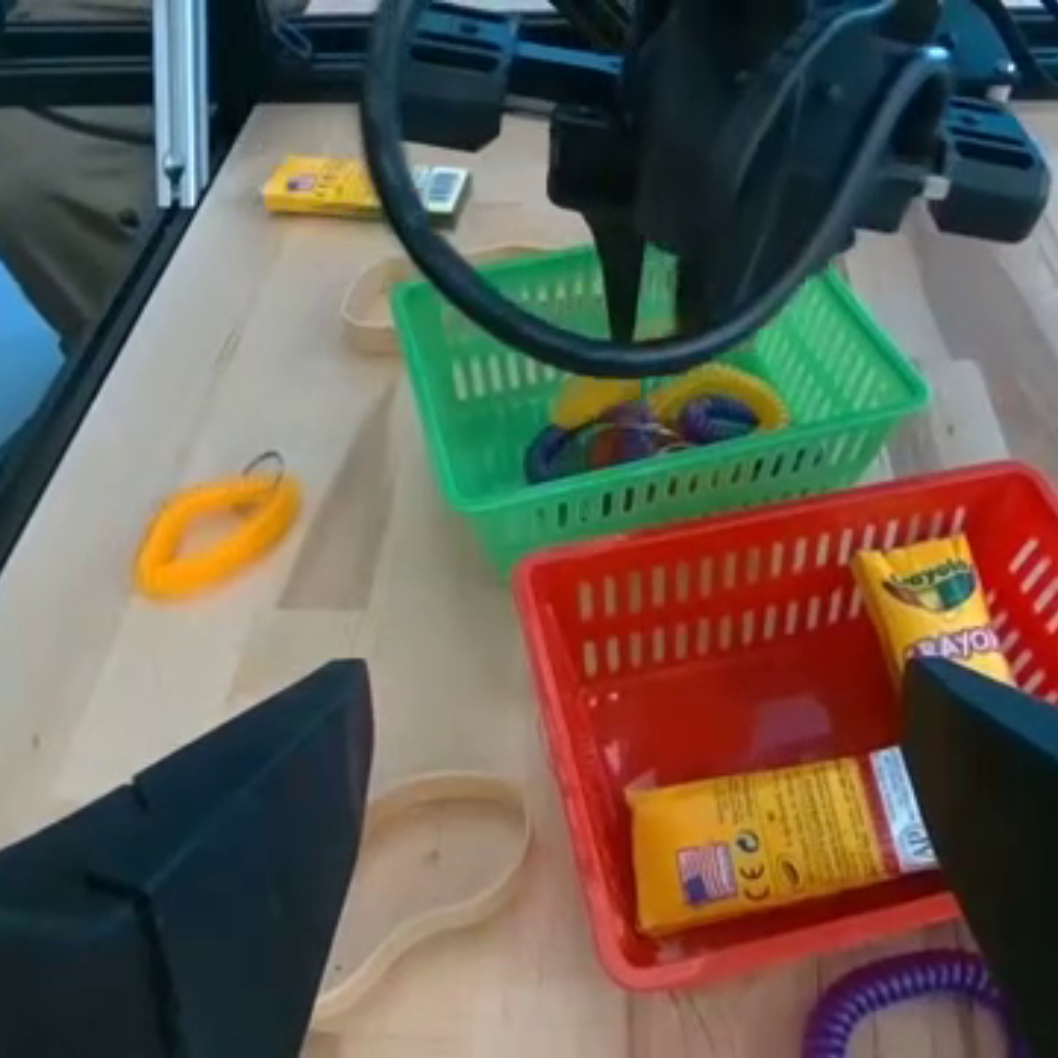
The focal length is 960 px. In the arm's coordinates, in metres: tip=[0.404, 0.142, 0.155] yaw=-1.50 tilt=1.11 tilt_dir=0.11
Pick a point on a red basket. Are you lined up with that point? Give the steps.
Red basket: at (700, 636)
Going straight down, the gripper lands at: (666, 985)
Gap right in the image ≈ 0.017 m
Gap up in the image ≈ 0.111 m
Image right, in the arm's axes = (cos(yaw), sin(yaw)) = (cos(-1.50), sin(-1.50)) = (0.071, -0.997)
Image up, in the arm's axes = (-sin(yaw), cos(yaw)) = (0.997, 0.071)
Move = gap right × image right + gap up × image up = 0.017 × (0.071, -0.997) + 0.111 × (0.997, 0.071) = (0.112, -0.009) m
Goal = tip + move = (0.404, 0.142) + (0.112, -0.009) = (0.516, 0.133) m
Distance to move = √(0.112² + (-0.009)²) = 0.112 m
Lined up (within 0.02 m)? 0.112 ≥ 0.02, so no
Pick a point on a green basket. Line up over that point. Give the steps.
Green basket: at (824, 354)
Going straight down, the gripper lands at: (666, 985)
Gap right in the image ≈ 0.069 m
Gap up in the image ≈ 0.212 m
Image right, in the arm's axes = (cos(yaw), sin(yaw)) = (cos(-1.50), sin(-1.50)) = (0.071, -0.997)
Image up, in the arm's axes = (-sin(yaw), cos(yaw)) = (0.997, 0.071)
Move = gap right × image right + gap up × image up = 0.069 × (0.071, -0.997) + 0.212 × (0.997, 0.071) = (0.216, -0.054) m
Goal = tip + move = (0.404, 0.142) + (0.216, -0.054) = (0.620, 0.088) m
Distance to move = √(0.216² + (-0.054)²) = 0.223 m
Lined up before the move (within 0.02 m)? 0.223 ≥ 0.02, so no
